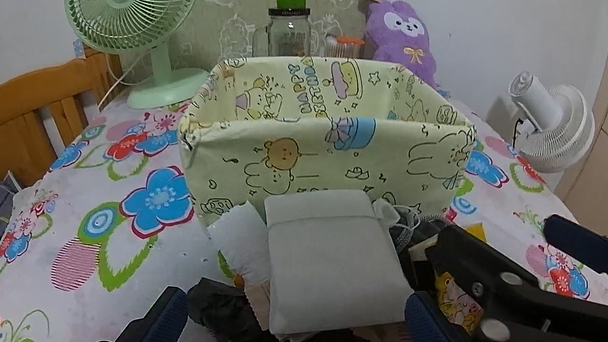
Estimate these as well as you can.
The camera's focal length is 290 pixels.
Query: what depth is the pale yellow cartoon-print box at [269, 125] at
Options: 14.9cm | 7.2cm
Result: 14.9cm
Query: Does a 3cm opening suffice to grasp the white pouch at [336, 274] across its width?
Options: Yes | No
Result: No
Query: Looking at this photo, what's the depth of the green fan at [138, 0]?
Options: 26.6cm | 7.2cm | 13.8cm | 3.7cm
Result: 26.6cm
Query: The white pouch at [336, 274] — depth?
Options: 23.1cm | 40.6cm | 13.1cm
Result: 13.1cm
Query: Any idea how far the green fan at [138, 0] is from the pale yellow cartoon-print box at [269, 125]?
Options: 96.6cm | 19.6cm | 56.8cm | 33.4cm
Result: 33.4cm
